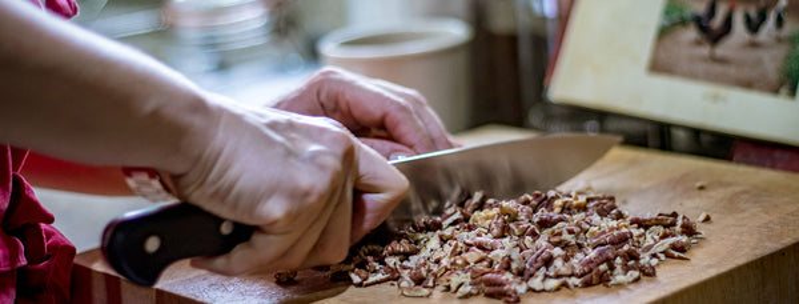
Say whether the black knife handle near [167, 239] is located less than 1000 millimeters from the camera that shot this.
Yes

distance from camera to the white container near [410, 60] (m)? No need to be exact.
1.16

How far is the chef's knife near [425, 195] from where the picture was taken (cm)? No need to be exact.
82

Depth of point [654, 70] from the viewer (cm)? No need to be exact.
98

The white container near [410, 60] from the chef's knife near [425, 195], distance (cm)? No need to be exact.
35

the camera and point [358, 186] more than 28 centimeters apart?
Yes

